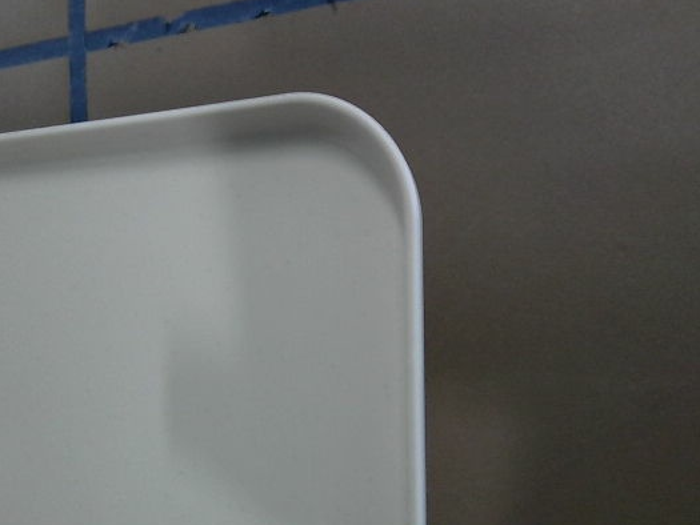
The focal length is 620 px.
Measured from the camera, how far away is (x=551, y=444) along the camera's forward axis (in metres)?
0.220

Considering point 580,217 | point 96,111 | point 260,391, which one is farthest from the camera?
point 96,111

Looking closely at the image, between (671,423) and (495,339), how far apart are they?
6.4 cm

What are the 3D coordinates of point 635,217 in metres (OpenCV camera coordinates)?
(0.100, -0.016, 0.213)

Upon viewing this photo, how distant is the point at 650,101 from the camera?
0.695 feet

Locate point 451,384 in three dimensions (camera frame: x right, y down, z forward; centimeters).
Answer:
(3.8, 4.6, 23.2)

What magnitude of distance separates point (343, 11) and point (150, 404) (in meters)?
0.168

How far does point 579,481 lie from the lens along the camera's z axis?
21.6cm

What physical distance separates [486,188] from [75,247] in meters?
0.150

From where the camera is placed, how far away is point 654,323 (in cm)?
21.0

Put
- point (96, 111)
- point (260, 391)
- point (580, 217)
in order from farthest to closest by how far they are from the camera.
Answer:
point (96, 111)
point (580, 217)
point (260, 391)

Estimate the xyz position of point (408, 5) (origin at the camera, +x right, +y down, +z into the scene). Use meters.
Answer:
(0.023, -0.102, 0.241)

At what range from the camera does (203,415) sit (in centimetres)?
20.3

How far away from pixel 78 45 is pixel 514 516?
0.279 metres

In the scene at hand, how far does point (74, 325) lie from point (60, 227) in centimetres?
3.6

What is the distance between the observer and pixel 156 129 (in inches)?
8.17

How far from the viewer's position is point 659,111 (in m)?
0.211

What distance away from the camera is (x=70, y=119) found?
0.293m

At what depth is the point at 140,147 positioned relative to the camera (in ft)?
0.707

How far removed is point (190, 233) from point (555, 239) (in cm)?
12.8

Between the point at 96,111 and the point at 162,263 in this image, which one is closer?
the point at 162,263

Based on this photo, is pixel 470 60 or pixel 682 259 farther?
pixel 470 60
